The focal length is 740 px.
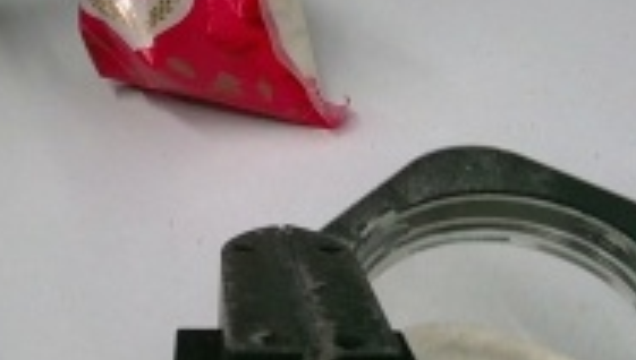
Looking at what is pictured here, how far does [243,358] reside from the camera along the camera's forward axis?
0.257 ft

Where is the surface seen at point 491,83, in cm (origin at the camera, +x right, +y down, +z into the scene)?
(7.2, -4.1, 33.5)

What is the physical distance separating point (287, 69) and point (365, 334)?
0.759ft

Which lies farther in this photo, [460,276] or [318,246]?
[460,276]

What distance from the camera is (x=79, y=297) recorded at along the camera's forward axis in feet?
0.816

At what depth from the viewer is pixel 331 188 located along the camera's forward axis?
28.7 cm

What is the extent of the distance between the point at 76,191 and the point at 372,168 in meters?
0.120

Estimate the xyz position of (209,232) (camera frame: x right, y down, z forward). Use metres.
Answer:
(-0.041, 0.020, 0.271)

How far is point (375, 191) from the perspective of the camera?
159mm

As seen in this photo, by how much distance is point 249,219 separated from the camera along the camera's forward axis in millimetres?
276

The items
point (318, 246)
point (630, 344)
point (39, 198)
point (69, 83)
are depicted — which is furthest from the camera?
point (69, 83)

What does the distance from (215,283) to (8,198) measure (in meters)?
0.107

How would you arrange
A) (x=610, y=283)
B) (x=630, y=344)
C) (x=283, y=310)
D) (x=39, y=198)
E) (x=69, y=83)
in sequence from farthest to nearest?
1. (x=69, y=83)
2. (x=39, y=198)
3. (x=630, y=344)
4. (x=610, y=283)
5. (x=283, y=310)

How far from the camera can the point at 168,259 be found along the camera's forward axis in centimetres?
26.1

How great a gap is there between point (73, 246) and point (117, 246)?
18 millimetres

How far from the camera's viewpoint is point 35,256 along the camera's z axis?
10.43 inches

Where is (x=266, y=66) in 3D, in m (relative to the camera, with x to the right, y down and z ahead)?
(-0.022, -0.046, 0.302)

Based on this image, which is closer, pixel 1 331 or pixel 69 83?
pixel 1 331

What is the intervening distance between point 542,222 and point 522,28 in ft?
0.768

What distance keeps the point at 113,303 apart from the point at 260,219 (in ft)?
0.208

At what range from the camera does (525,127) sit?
31.0cm

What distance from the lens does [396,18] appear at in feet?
1.263
